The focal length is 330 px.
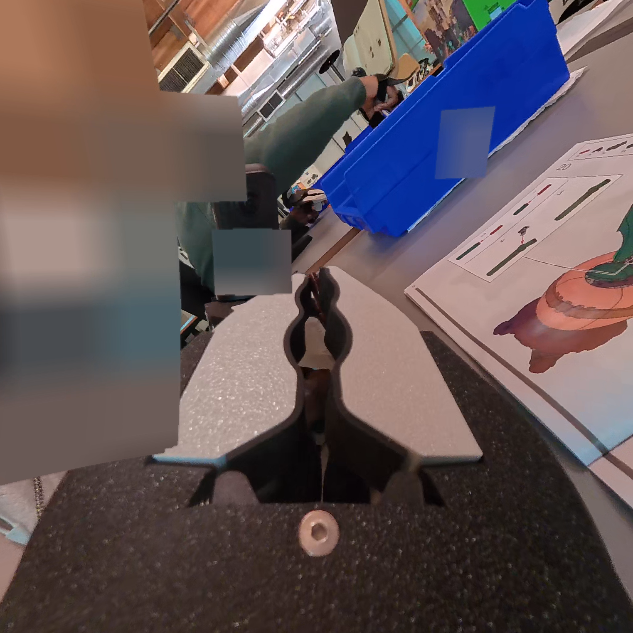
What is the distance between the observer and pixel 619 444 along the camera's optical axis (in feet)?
0.347

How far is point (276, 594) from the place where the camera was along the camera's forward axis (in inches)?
1.78

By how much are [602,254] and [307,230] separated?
97.4cm

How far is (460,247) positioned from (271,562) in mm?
277

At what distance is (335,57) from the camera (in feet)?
15.298

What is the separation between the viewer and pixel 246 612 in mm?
44

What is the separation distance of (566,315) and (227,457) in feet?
0.505

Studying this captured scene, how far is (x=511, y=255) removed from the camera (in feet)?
0.708

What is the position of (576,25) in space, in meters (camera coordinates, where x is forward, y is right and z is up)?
(0.436, 0.360, 0.404)

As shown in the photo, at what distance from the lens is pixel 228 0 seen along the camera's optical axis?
415.0cm

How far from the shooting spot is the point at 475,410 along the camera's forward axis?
2.87 inches

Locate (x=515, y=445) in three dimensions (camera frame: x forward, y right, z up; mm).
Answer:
(66, 39, -25)

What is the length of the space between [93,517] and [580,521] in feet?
0.260

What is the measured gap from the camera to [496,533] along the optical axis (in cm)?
5.0

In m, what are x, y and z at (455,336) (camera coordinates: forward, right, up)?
(0.199, 0.084, -0.011)

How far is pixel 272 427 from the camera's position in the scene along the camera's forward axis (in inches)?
2.73

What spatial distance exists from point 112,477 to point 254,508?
2.8 centimetres

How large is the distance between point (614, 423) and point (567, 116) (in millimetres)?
333
